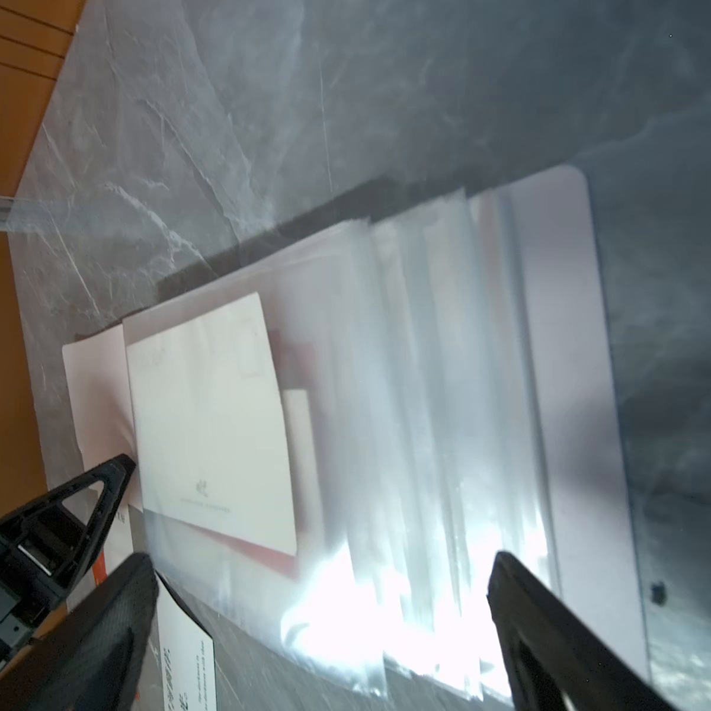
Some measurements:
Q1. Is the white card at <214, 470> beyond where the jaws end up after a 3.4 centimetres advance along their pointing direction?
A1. Yes.

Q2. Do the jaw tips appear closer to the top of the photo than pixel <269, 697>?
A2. Yes.

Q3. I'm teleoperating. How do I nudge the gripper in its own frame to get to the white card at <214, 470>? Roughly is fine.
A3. Move 0.05 metres to the left, 0.04 metres down and 0.08 metres forward.

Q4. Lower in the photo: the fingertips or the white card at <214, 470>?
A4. The fingertips are lower in the photo.

